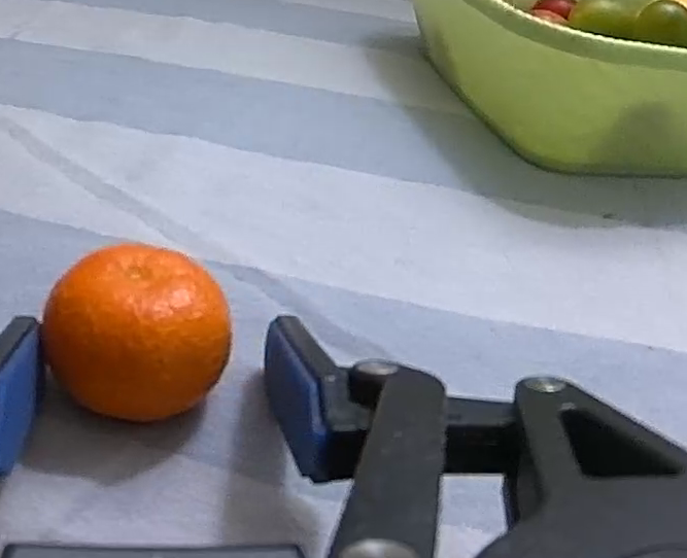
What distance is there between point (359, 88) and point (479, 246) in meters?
0.110

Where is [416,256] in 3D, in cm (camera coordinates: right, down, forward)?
(2.1, -0.6, 21.8)

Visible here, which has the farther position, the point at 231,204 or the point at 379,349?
the point at 231,204

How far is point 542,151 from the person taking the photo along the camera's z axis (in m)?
0.267

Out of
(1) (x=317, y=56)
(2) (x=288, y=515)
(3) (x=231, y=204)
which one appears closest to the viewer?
(2) (x=288, y=515)

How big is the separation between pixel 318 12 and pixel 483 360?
26.5cm

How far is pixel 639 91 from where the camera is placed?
0.239 metres

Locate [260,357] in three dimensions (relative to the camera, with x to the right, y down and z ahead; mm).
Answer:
(-19, 18, 177)

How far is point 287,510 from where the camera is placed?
0.476 ft

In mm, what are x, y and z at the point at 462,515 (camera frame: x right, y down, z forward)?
(25, 46, 144)

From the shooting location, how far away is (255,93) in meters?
0.289

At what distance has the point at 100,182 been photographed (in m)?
0.224

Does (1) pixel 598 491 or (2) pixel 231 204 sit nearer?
(1) pixel 598 491

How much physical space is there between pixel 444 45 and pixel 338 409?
237mm

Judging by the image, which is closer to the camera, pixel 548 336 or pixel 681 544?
pixel 681 544

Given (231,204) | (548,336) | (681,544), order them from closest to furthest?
(681,544)
(548,336)
(231,204)

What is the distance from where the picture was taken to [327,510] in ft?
0.484

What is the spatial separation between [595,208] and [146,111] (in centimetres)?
16.3

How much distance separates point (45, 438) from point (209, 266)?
7.1cm

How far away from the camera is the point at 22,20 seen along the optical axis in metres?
0.328

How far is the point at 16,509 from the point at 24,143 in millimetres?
145

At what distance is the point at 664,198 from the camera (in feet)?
0.875

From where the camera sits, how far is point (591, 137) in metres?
0.256
